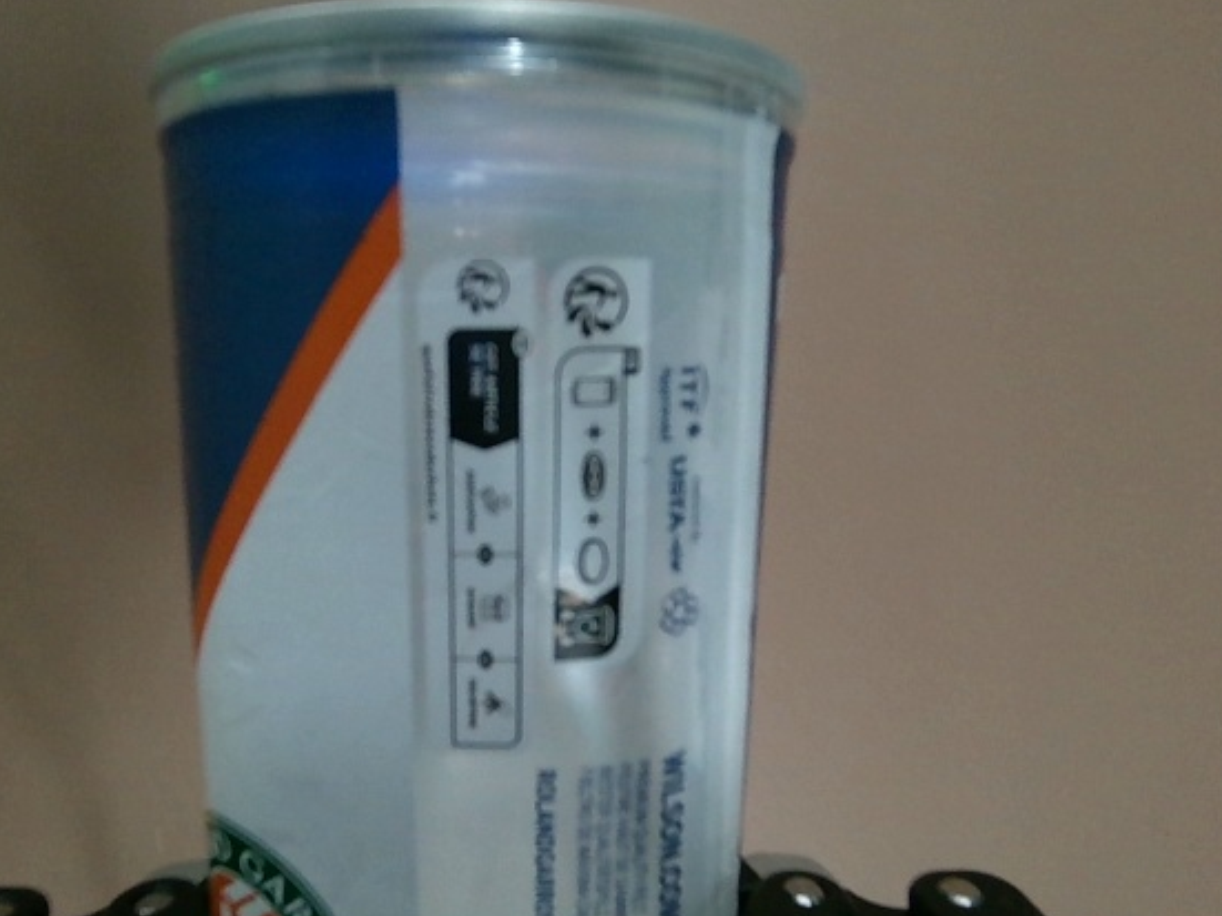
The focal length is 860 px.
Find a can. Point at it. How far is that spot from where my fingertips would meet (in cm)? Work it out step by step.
Where the fingertips would meet: pixel (494, 797), depth ≈ 16.4 cm
Can: pixel (480, 225), depth ≈ 8.3 cm
Forward = object depth − fingertip depth = 8.3 − 16.4 = -8.1 cm
Right of the fingertips ≈ 0.4 cm
Down from the fingertips ≈ -8.5 cm
Straight-line distance = √(forward² + right² + down²) = √((-8.1)² + 0.4² + (-8.5)²) = 11.7 cm
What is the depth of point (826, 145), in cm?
26.3
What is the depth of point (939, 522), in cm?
28.2
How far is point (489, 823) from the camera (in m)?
0.088
